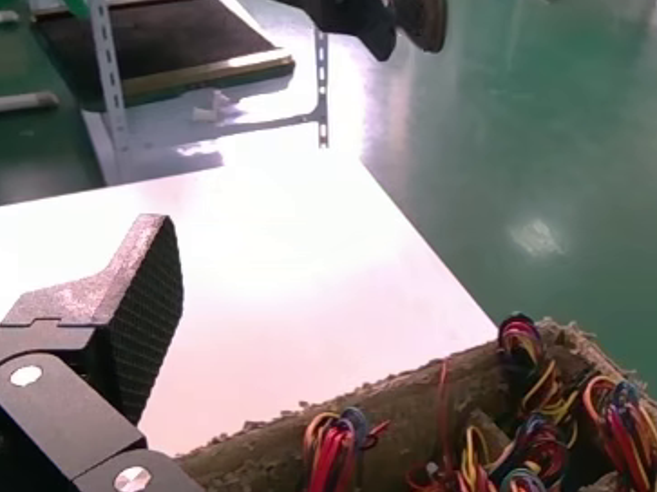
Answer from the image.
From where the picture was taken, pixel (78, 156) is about 2.55 m away.
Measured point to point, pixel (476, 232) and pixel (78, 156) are 1.29 m apart.
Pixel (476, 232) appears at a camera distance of 2.13 m.
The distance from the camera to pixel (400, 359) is 0.86 m.
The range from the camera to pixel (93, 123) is 2.55 m.
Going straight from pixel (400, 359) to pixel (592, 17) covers 2.90 m.
